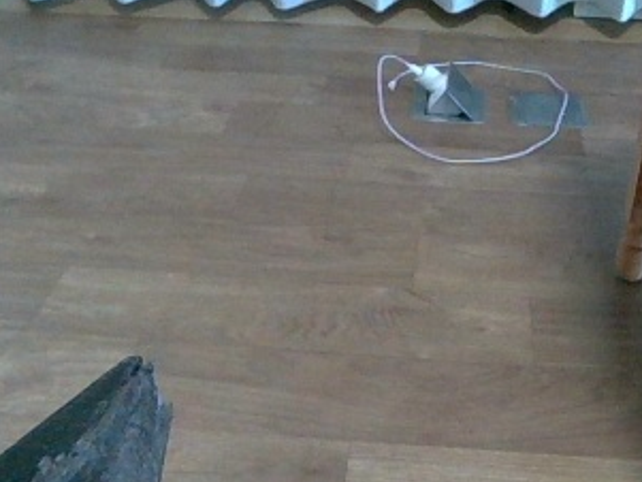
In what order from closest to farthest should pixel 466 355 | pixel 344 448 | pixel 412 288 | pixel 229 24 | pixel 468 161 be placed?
pixel 344 448 < pixel 466 355 < pixel 412 288 < pixel 468 161 < pixel 229 24

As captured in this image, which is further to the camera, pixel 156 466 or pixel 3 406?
pixel 3 406

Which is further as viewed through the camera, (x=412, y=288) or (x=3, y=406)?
(x=412, y=288)

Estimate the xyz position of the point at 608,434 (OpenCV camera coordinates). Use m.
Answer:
(0.277, 0.186, 0.797)

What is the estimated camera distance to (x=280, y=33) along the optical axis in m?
1.682

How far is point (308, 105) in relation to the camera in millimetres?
1423

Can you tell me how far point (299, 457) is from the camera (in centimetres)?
80.3

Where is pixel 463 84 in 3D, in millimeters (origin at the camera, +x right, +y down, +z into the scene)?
(251, -275, 1469)

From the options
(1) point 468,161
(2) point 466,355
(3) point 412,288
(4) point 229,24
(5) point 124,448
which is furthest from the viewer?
(4) point 229,24

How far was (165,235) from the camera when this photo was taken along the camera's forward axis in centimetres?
111.8

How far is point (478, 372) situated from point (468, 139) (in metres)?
0.526

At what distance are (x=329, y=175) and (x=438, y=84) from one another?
329mm

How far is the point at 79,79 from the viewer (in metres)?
1.524

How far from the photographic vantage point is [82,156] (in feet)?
4.260

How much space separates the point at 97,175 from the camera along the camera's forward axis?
4.098 feet

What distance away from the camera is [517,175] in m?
1.212

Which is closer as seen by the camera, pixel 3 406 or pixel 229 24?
pixel 3 406

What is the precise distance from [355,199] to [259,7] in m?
0.784

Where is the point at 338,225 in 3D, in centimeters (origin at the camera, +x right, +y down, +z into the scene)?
(2.4, -2.1, 112.1)

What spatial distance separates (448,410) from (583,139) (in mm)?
634

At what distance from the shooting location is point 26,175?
1.256m

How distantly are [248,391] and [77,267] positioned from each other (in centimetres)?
31.3

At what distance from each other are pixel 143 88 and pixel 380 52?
0.437 metres
